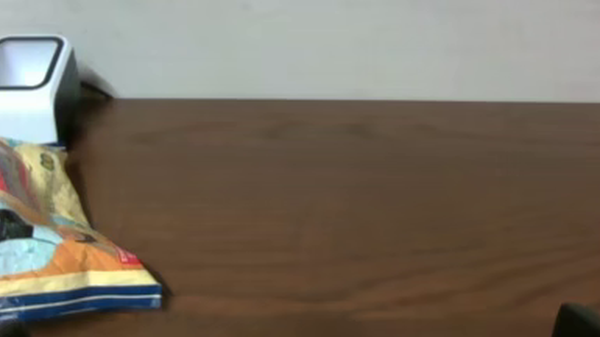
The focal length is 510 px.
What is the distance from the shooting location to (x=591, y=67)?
2.017ft

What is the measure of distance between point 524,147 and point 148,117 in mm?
402

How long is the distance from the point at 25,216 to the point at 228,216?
0.152 metres

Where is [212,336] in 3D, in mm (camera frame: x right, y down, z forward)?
(-53, 102, 303)

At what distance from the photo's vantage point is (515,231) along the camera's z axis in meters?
0.404

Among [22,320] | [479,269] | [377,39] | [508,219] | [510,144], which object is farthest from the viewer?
[377,39]

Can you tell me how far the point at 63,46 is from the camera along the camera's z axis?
50.4 centimetres

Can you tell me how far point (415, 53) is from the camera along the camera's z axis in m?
0.596

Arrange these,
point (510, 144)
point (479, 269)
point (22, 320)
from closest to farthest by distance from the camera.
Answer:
1. point (22, 320)
2. point (479, 269)
3. point (510, 144)

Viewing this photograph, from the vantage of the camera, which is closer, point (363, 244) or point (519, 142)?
point (363, 244)

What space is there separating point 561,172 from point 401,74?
0.211 m

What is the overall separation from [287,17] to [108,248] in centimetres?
34.9

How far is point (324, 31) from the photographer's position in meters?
0.578

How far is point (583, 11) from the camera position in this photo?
0.581m

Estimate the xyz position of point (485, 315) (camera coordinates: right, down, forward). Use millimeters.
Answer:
(119, 94, 326)

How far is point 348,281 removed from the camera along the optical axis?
1.142ft

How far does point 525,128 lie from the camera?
0.567 meters

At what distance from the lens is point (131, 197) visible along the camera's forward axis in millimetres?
428

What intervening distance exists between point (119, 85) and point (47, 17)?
0.342 feet

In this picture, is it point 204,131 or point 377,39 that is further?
point 377,39

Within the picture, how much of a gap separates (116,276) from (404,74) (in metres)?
0.422

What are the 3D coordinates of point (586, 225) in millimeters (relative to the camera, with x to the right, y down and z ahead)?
(231, 46, 413)

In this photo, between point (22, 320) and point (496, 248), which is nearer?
point (22, 320)
